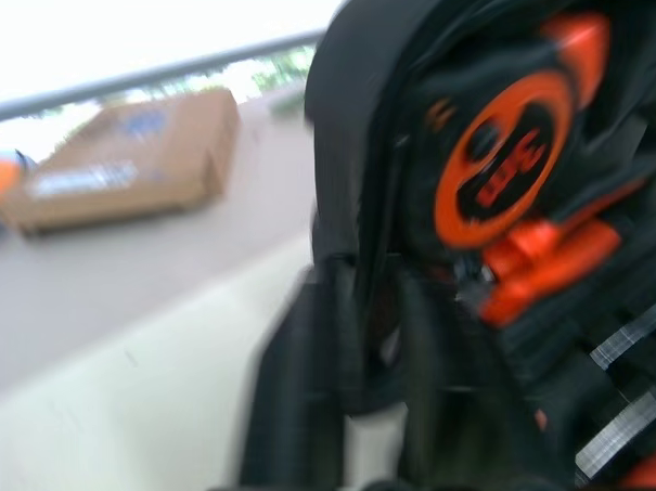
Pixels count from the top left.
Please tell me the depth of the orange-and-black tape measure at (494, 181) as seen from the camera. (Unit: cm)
9.7 cm.
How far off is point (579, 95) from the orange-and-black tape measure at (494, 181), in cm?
2.9 cm.
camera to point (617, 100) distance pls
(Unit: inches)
4.4 in.
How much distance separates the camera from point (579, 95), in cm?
9.9 cm.
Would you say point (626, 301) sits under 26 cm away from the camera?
Yes.
